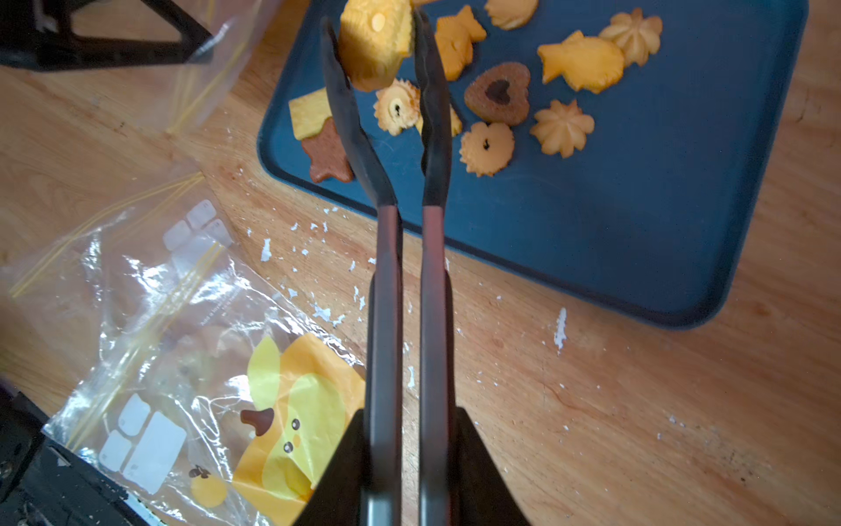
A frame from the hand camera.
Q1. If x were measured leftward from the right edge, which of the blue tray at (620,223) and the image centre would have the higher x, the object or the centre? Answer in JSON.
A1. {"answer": "the centre"}

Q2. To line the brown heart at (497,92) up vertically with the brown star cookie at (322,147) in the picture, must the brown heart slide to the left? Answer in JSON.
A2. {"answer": "yes"}

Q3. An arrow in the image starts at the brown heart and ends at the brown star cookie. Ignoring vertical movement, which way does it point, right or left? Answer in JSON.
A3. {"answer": "left"}

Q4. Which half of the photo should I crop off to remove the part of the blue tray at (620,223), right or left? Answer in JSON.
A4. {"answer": "right"}

